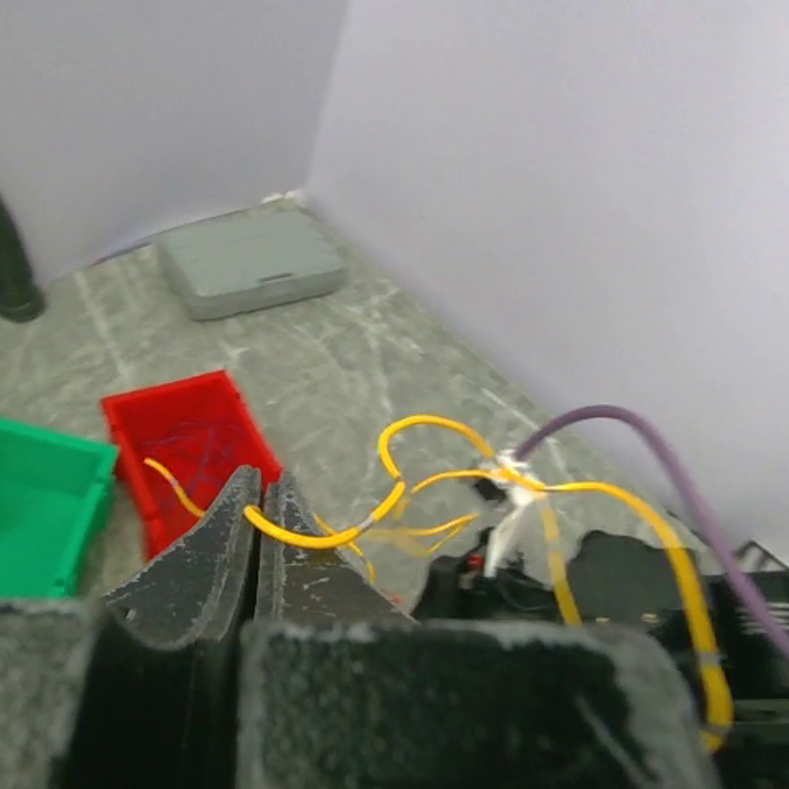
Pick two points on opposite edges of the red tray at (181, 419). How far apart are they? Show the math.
Physical size ~ 12.4 cm
Edges: (124, 479), (259, 431)
Size in pixels = sqrt((259 - 124)**2 + (479 - 431)**2) = 143 px
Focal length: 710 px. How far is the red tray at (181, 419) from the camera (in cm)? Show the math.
Distance from the camera = focal length * physical size / size in pixels = 710 * 12.4 / 143 = 61.6 cm
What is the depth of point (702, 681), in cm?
35.3
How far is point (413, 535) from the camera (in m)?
0.68
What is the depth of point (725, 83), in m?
0.59
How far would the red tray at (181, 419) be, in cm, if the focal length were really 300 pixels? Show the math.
Distance from the camera = focal length * physical size / size in pixels = 300 * 12.4 / 143 = 26.0 cm
